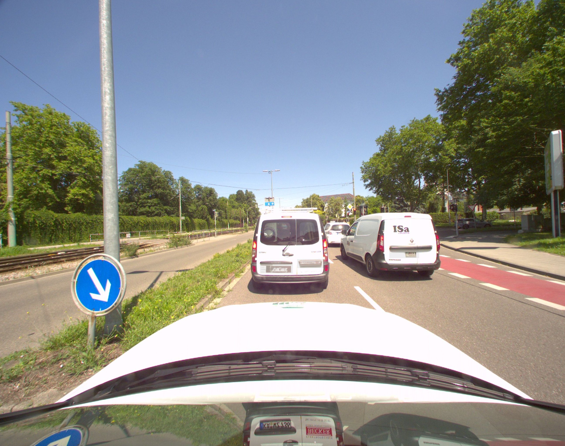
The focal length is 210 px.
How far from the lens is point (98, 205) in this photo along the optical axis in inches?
985

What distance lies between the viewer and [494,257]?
787cm

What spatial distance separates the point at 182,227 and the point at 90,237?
802 inches

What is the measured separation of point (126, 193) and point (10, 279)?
45539mm

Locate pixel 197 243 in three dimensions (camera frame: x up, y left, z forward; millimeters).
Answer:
(-1864, 7691, 18299)

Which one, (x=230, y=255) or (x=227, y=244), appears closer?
(x=230, y=255)

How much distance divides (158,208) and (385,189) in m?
43.5

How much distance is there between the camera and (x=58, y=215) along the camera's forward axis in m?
20.4

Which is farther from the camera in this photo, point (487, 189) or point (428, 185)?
point (428, 185)

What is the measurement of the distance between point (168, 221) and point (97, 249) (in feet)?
78.3

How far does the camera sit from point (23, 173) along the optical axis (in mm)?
19656

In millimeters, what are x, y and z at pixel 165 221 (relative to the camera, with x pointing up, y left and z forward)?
(119, 21473, 37428)

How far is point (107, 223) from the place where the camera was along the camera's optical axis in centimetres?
2535

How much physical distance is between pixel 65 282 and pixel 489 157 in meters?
25.3

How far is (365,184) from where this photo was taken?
45374mm

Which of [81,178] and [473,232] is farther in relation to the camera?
[81,178]

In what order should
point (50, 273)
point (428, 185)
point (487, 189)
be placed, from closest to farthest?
point (50, 273) → point (487, 189) → point (428, 185)

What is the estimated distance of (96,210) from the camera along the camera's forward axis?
2475 centimetres

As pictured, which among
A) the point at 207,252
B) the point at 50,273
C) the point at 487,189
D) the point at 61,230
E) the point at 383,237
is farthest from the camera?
the point at 61,230

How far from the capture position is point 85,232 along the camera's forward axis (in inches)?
886

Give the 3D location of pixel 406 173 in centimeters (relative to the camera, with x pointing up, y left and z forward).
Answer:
(902, -2285, 4030)

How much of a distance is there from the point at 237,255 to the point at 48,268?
7.87m

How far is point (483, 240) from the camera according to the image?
13.7 m
